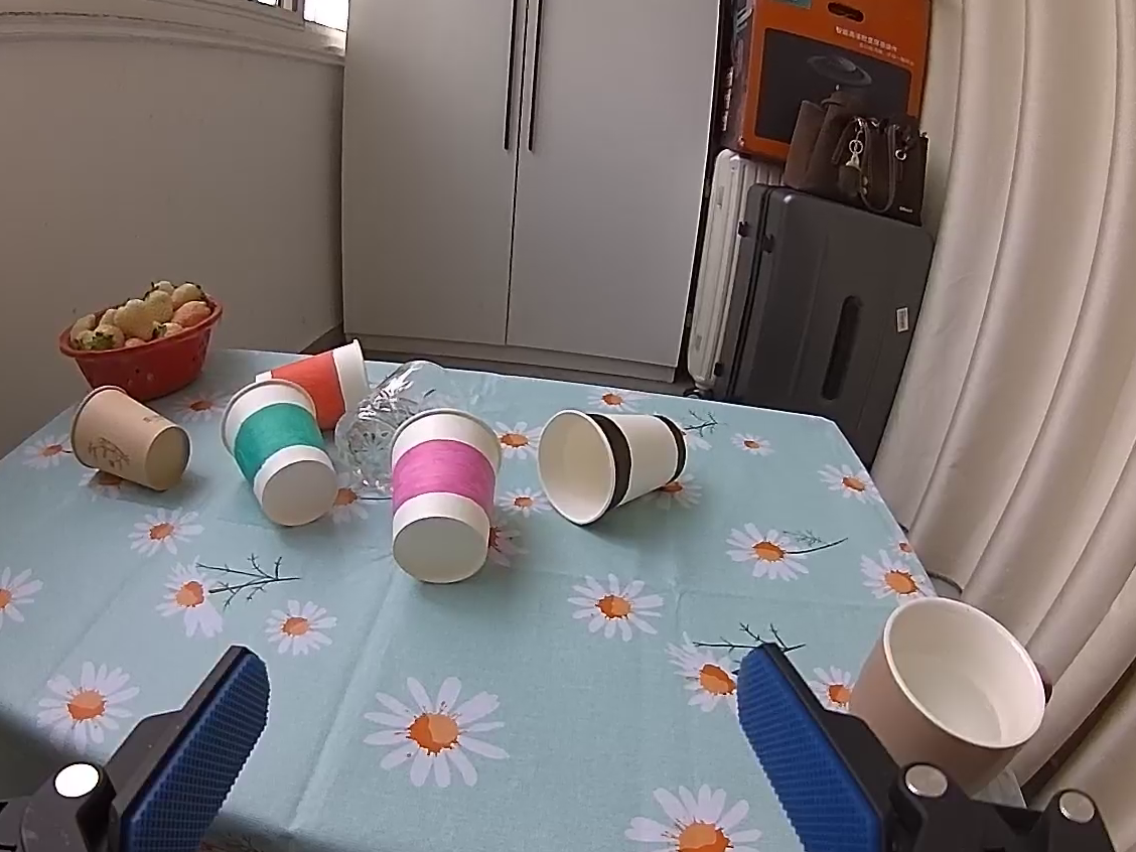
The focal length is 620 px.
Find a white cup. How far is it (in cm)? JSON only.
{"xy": [597, 461], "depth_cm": 39.7}
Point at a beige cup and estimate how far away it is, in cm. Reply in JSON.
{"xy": [116, 434], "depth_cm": 40.3}
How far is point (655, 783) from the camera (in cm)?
25.4
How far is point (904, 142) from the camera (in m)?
0.916
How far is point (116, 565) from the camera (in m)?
0.355
